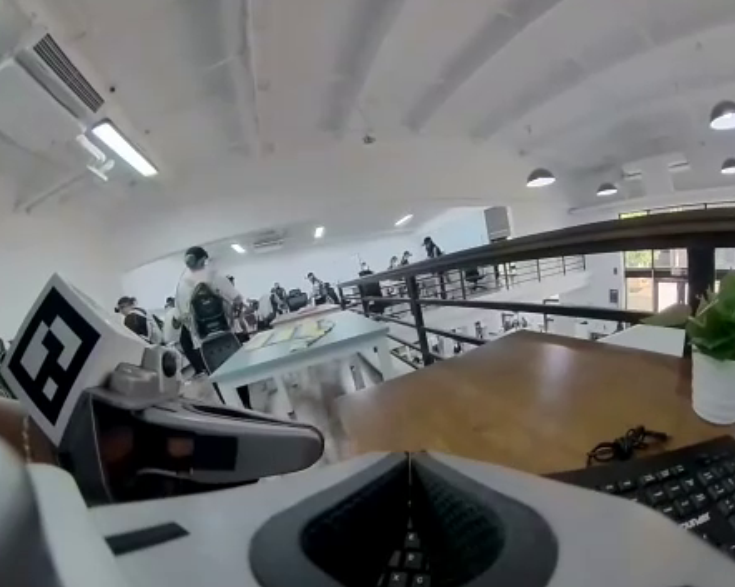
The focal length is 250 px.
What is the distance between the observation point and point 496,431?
0.934 ft

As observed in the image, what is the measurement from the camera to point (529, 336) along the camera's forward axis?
2.019ft

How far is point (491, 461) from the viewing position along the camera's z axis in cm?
23.4

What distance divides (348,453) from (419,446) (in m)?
0.108

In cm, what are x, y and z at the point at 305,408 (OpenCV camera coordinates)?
(-62.0, 107.0, 223.8)

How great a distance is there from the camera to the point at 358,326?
1.301 meters

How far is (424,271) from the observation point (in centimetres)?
140.8

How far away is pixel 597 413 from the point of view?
0.781ft

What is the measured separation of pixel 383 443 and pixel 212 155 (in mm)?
4608

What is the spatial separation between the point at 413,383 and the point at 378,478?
18.73 inches

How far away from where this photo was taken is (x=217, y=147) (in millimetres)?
3343

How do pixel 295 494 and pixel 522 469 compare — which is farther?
pixel 522 469

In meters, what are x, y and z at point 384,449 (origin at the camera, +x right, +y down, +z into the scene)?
(0.019, 0.221, 0.315)

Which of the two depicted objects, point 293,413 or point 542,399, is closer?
point 542,399

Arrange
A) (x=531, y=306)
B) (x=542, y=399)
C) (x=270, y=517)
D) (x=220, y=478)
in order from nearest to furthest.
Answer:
1. (x=270, y=517)
2. (x=220, y=478)
3. (x=542, y=399)
4. (x=531, y=306)

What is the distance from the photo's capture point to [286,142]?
3.680 metres

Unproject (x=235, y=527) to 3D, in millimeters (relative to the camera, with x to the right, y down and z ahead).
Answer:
(-34, 53, 42)

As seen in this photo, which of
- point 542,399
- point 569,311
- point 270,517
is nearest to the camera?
point 270,517

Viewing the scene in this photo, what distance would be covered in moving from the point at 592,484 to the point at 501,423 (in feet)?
0.559

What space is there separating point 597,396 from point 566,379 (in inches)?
3.03

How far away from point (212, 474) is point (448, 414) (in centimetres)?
35.6

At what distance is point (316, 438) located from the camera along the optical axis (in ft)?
0.425
